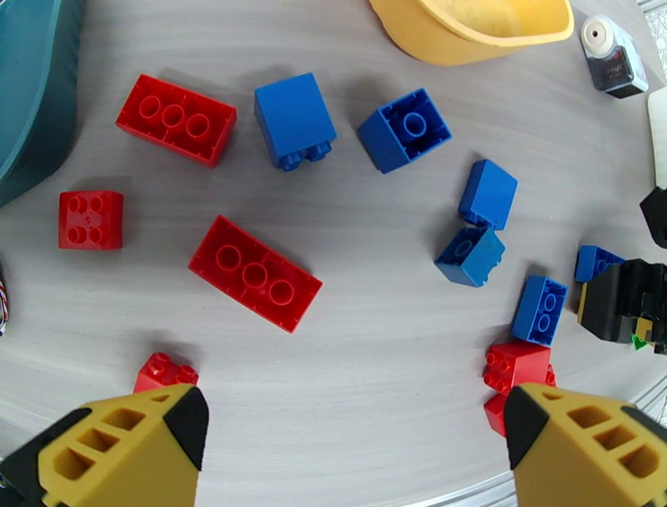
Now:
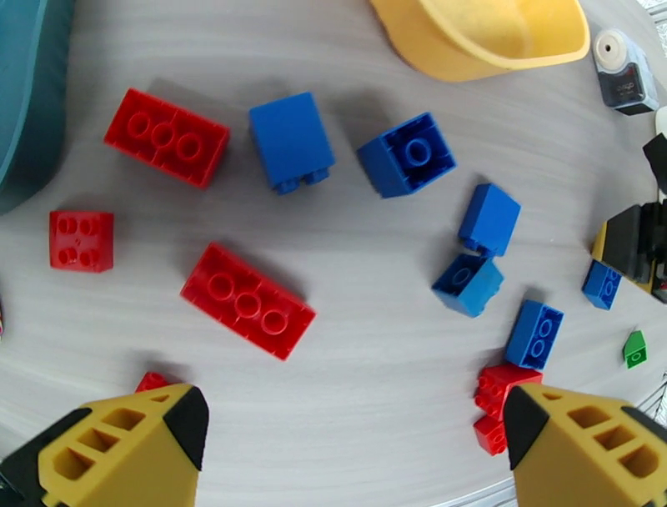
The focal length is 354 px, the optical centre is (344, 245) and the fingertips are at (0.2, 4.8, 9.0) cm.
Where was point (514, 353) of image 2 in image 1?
[520, 329]
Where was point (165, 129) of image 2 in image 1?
[175, 111]
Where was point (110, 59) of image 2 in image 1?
[120, 52]
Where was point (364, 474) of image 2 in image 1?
[375, 458]
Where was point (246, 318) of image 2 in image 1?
[253, 288]
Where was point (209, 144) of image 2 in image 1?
[217, 123]
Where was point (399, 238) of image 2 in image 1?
[401, 213]
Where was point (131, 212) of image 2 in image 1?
[140, 193]
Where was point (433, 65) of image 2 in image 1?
[426, 49]
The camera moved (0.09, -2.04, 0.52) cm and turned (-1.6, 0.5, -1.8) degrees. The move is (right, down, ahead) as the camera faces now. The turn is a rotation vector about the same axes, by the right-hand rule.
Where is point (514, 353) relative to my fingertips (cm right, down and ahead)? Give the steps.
Same point in image 1: (520, 329)
Lens distortion: too large to triangulate
Depth by eye ≈ 22.8 cm
Right of the camera ≈ 12.5 cm
Down from the camera ≈ 8.0 cm
From the fingertips = (right, down, depth) - fingertips = (12.5, 8.0, 22.8) - (0.2, 4.8, 9.0) = (12.3, 3.2, 13.8) cm
Would closing now pinch that exact spot? no
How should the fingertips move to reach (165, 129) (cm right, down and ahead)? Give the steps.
Same point in image 1: (175, 111)
Lens distortion: too large to triangulate
Depth by eye ≈ 15.1 cm
Right of the camera ≈ -9.0 cm
Down from the camera ≈ -5.8 cm
From the fingertips = (right, down, depth) - fingertips = (-9.0, -5.8, 15.1) - (0.2, 4.8, 9.0) = (-9.2, -10.6, 6.1) cm
Would closing now pinch that exact spot? no
